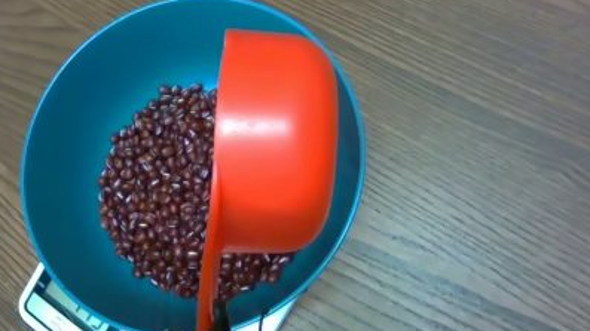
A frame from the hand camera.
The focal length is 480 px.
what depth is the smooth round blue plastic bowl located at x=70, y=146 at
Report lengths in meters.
about 0.256 meters
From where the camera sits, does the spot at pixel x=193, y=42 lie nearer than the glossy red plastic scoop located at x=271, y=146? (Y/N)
N
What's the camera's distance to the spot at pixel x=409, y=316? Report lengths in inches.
about 11.6 inches
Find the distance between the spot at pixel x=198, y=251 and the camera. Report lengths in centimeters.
about 25.4 centimeters
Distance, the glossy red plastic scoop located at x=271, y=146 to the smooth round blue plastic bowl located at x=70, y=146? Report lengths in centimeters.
about 20.2 centimeters
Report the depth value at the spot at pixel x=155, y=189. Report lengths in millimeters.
about 268 millimeters
